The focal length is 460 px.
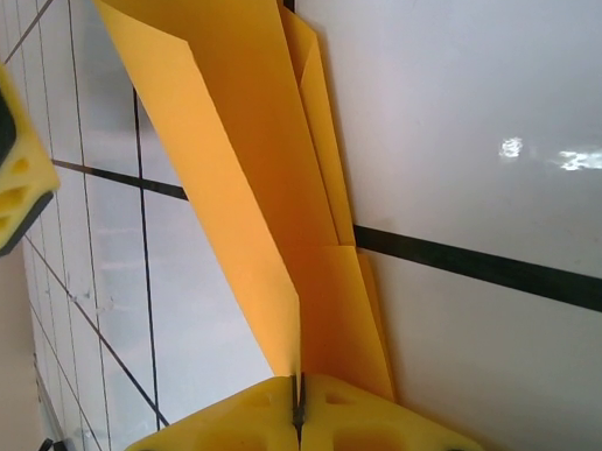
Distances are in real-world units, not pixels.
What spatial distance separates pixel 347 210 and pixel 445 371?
31 millimetres

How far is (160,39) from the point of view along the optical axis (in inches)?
3.39

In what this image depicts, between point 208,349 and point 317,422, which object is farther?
point 208,349

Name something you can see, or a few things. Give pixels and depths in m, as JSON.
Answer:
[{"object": "paper", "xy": [257, 181], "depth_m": 0.084}]

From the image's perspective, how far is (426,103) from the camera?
70 millimetres

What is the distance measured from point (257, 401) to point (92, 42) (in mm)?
199

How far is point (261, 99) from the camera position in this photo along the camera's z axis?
0.275 feet

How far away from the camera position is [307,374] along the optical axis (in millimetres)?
88

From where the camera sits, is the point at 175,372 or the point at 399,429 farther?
the point at 175,372

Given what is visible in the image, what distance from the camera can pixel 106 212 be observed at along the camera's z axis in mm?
228

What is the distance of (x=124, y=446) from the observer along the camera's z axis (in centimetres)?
26.2

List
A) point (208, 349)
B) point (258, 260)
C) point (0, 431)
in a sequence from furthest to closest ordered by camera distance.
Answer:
point (0, 431) > point (208, 349) > point (258, 260)

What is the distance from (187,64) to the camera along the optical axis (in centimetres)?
8.4

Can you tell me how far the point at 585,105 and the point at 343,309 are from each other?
49 mm

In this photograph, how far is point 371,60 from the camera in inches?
3.06

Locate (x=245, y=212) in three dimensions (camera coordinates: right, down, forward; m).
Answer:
(-0.011, -0.002, 0.089)

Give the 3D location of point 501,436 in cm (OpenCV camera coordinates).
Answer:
(2.9, 3.0, 6.6)
